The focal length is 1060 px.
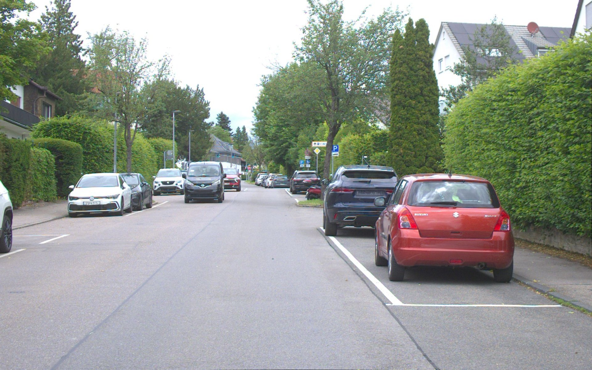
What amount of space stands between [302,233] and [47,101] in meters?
49.0

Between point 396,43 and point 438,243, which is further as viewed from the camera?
point 396,43

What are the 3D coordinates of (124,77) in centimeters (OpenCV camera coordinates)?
(-750, -455, 4664)

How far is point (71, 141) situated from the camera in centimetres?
4850

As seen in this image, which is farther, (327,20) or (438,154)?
(327,20)

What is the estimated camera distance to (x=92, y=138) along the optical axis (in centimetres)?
5751

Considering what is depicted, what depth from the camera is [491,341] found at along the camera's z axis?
9.68m

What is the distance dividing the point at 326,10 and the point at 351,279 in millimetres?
33436

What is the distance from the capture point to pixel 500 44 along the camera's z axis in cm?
4288

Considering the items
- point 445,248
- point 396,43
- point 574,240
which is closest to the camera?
point 445,248

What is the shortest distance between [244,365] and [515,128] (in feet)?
41.2

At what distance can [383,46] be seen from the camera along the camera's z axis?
45590mm

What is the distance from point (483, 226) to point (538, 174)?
544 cm

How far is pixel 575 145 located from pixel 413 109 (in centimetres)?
2578

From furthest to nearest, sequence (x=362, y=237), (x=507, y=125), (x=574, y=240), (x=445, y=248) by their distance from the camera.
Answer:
(x=362, y=237) > (x=507, y=125) > (x=574, y=240) > (x=445, y=248)

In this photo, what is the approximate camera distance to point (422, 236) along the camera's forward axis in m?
14.1

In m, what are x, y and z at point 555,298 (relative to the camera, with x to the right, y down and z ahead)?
(3.19, 1.42, 12.91)

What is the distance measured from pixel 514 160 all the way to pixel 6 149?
1968cm

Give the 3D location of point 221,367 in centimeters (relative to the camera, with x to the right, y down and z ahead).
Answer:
(-57, 145, 829)

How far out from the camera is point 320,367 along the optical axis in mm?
8258

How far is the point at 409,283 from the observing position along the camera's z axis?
14.4 m

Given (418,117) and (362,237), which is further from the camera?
(418,117)

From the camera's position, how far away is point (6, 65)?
3463 centimetres
